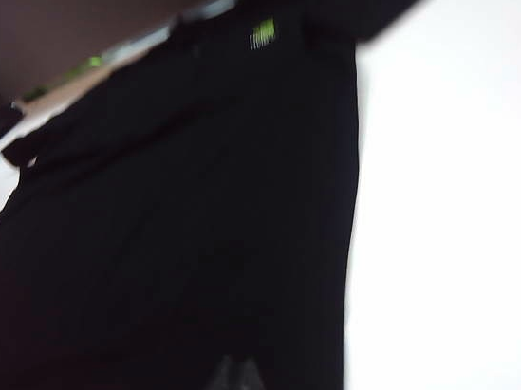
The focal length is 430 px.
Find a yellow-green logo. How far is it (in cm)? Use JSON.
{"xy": [265, 33], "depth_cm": 50.9}
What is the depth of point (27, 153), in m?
0.612
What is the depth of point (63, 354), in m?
0.286
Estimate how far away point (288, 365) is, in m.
0.208
